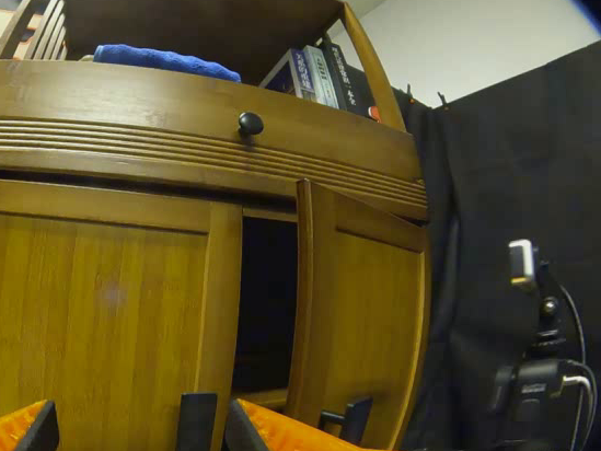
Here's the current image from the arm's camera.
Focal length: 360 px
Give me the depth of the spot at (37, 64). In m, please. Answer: The camera is 0.25 m from the spot at (37, 64).
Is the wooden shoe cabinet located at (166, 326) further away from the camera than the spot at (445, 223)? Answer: No
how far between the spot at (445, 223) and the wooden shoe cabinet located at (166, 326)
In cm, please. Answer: Close to 105 cm.
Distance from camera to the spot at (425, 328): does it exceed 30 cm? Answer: Yes
